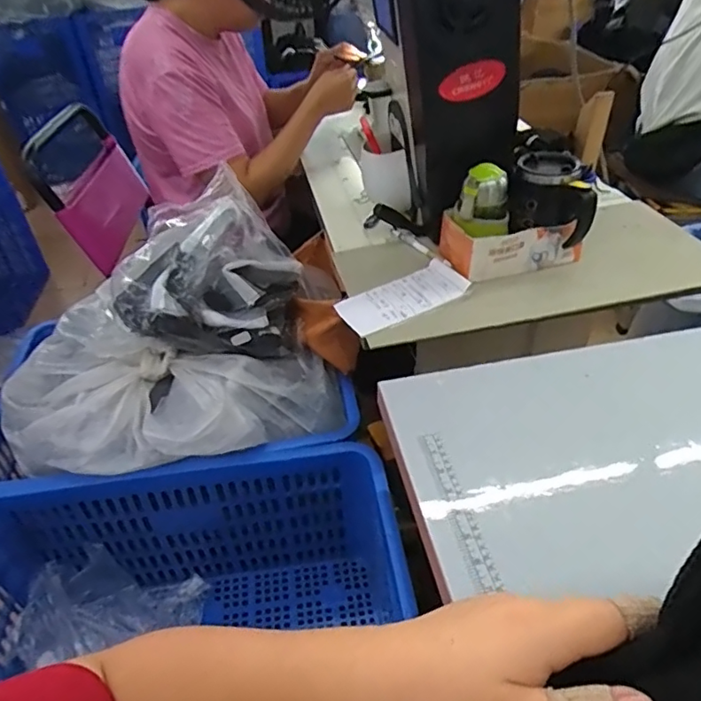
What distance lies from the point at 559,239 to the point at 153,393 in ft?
2.107

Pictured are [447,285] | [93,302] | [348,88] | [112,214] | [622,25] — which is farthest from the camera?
[622,25]

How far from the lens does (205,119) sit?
3.308ft

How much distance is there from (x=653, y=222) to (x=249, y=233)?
2.145ft

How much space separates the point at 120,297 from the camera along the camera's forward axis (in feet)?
2.605

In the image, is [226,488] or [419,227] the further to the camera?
[419,227]

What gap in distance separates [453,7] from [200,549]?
835 millimetres

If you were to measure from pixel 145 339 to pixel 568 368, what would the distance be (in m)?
0.596

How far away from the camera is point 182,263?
772 mm

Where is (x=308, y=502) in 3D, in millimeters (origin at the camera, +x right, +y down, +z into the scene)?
(-67, 244, 876)

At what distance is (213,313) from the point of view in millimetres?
808

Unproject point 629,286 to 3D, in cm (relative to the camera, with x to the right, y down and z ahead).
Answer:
(39.9, -9.1, 79.4)

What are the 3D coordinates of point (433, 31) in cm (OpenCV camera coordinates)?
(9.6, -36.9, 63.6)

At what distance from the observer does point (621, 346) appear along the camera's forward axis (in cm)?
72.7

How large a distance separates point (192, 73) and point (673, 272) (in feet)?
2.926

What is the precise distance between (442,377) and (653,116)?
1.292 meters

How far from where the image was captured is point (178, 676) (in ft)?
1.036

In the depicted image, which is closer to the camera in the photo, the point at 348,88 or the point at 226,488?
the point at 226,488

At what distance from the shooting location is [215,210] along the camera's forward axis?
2.646ft

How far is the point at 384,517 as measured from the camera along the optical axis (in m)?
0.712

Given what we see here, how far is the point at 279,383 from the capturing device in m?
0.826

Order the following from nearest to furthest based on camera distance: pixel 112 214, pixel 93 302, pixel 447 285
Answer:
1. pixel 447 285
2. pixel 93 302
3. pixel 112 214

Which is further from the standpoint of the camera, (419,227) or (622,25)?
(622,25)
